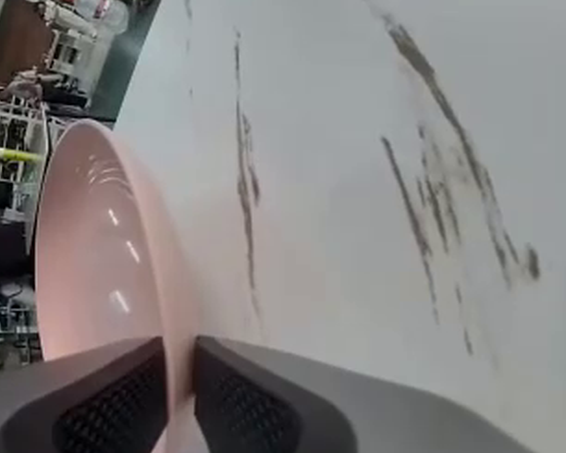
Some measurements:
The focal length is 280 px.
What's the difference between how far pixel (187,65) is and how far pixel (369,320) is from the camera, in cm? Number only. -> 10.2
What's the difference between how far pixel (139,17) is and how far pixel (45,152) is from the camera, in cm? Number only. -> 125.8
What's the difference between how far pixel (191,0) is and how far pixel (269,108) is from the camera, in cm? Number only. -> 6.5
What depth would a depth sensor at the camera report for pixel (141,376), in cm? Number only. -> 7.4
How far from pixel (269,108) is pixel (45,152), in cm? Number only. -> 130.6
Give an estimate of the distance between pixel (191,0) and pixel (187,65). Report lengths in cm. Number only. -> 9.0
